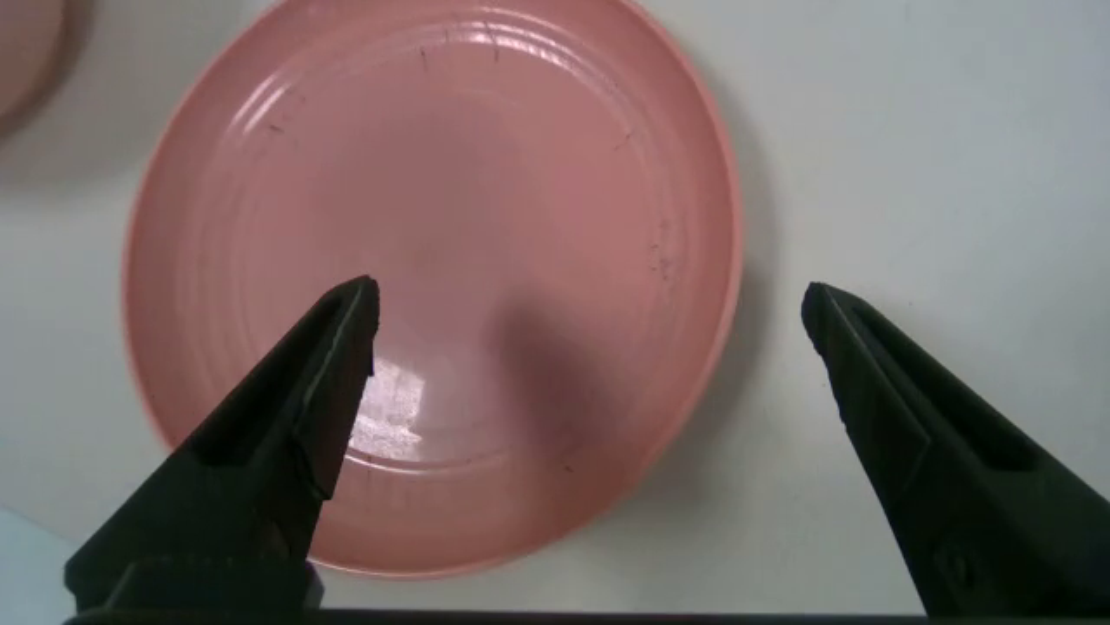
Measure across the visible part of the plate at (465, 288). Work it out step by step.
True size: about 18.1 cm
Opposite edges: (124, 288), (737, 288)
Apparent size = 737 - 124 = 613 px
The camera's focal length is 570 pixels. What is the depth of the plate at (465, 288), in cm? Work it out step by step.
Distance from the camera = focal length * true size / apparent size = 570 * 18.1 / 613 = 16.8 cm
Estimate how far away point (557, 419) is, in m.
0.169
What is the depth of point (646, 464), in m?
0.146
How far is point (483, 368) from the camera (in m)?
0.178
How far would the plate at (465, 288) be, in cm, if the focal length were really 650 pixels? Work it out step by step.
Distance from the camera = focal length * true size / apparent size = 650 * 18.1 / 613 = 19.2 cm
